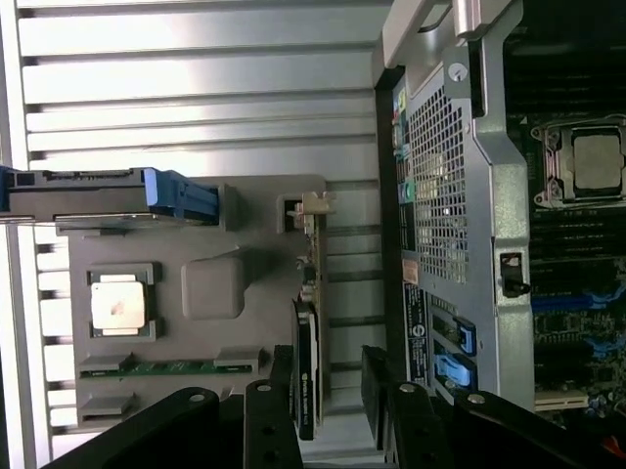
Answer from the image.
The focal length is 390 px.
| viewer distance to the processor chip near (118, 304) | 0.310 meters. |
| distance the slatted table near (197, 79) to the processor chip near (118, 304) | 0.200 meters. |
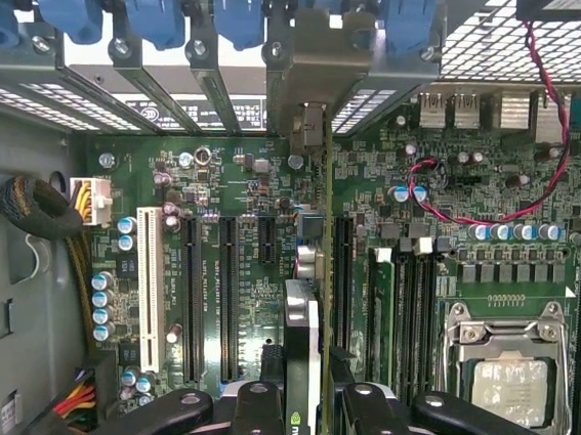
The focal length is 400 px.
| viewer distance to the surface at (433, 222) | 0.224 meters. |
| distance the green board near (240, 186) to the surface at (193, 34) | 0.117 meters. |
